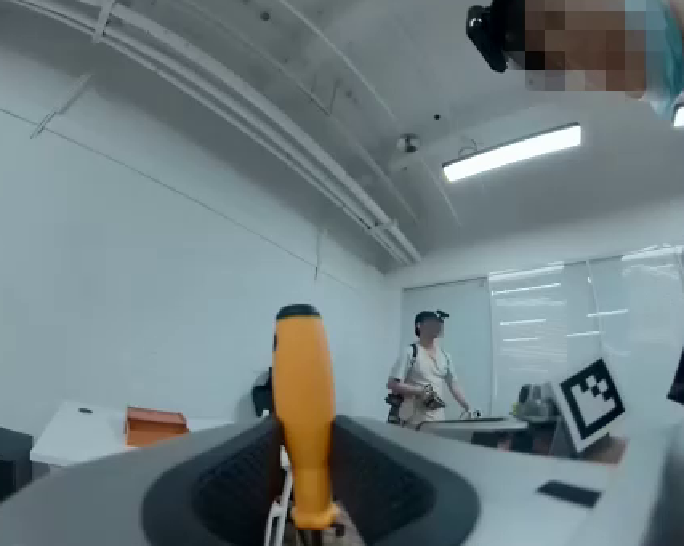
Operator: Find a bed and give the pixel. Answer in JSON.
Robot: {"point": null}
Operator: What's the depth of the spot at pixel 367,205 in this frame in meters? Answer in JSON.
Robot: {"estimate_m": 2.36}
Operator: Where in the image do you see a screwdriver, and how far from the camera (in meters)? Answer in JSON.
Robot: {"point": [306, 420], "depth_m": 0.09}
